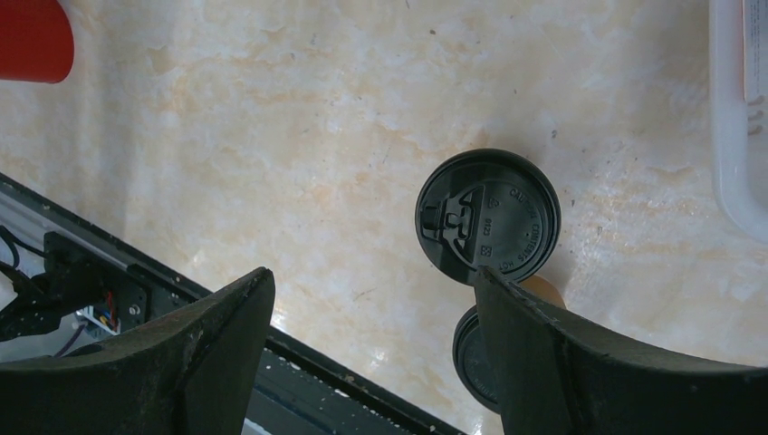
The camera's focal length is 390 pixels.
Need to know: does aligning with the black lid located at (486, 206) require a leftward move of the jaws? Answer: no
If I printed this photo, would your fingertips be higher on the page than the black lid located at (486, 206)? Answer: no
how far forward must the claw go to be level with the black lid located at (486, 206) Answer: approximately 7.8 cm
